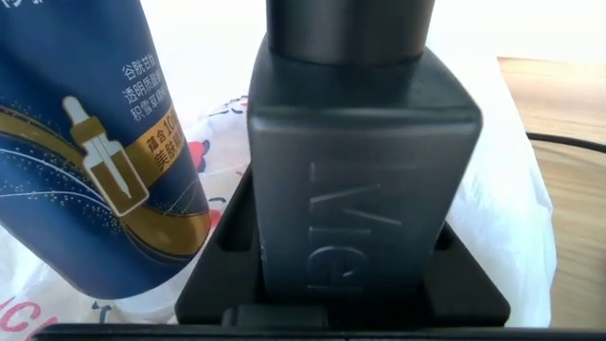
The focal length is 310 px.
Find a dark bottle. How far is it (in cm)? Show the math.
Position in the image: (365, 116)
Endpoints: (251, 152), (472, 152)
Apparent size = 472 - 251 = 221 px
Real size ≈ 3.6 cm
Depth = focal length × real size / apparent size = 310 × 3.6 / 221 = 5.0 cm
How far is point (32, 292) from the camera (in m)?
0.122
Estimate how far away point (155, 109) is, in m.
0.104
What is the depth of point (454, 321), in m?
0.066
